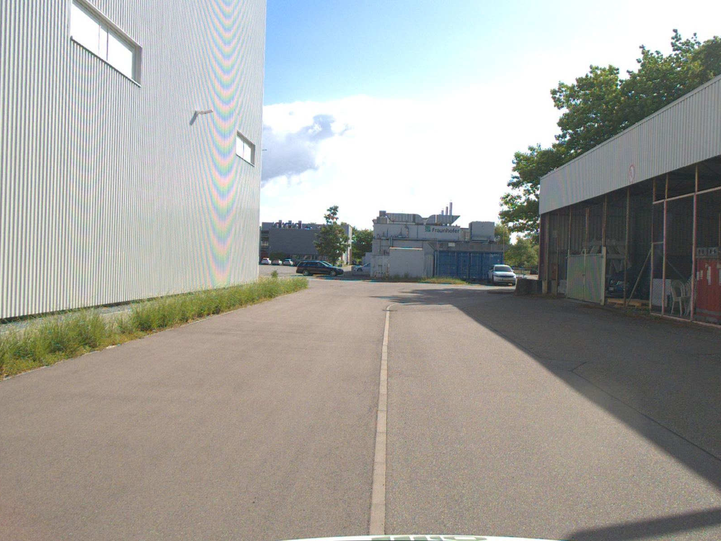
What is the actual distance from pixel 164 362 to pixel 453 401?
4.36 meters

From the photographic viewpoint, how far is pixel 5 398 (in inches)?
294

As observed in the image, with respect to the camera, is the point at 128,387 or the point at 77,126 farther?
the point at 77,126

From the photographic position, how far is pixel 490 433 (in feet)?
22.1

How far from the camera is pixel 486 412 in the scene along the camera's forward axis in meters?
7.56

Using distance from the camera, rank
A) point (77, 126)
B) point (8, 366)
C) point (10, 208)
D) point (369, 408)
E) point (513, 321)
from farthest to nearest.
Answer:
1. point (513, 321)
2. point (77, 126)
3. point (10, 208)
4. point (8, 366)
5. point (369, 408)

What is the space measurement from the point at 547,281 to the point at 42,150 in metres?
26.9

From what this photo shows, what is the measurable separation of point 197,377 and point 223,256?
68.4 feet

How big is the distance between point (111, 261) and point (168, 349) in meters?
7.16

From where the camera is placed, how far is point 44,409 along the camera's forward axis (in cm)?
704

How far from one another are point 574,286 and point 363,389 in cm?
2357

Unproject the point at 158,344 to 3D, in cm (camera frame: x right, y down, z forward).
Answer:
(-335, 117, 1228)

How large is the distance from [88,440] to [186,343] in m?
6.60

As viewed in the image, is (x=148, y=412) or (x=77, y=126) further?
(x=77, y=126)

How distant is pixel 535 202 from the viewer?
43129 millimetres

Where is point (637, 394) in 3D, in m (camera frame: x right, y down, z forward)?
(3.25, 1.39, 8.42)

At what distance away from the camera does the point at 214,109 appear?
27.5 meters

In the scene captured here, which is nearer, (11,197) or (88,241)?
(11,197)

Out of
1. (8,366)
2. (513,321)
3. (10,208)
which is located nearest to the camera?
(8,366)

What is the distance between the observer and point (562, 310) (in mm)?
23691

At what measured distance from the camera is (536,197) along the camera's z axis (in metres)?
42.4

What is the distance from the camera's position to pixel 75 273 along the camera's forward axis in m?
16.0

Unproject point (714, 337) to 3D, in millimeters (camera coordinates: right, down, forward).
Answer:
(7279, 1313, 14678)
